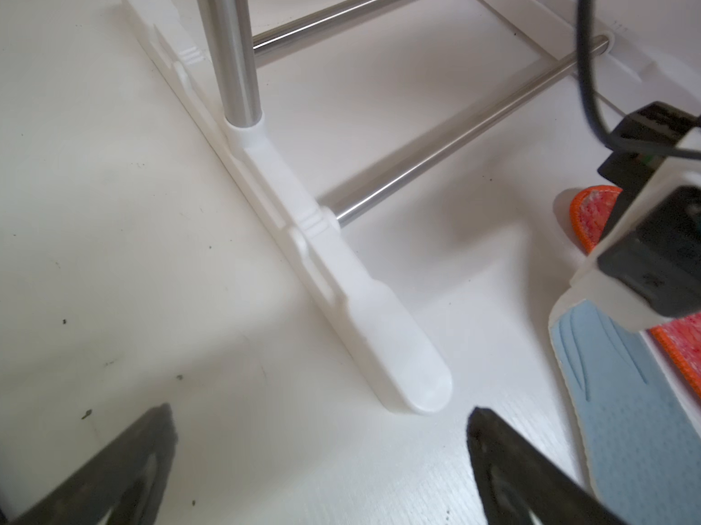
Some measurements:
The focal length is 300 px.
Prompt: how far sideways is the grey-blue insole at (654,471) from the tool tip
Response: 207 mm to the right

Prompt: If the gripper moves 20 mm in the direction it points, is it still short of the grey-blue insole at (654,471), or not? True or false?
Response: true

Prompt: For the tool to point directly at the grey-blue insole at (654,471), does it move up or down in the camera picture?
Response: down

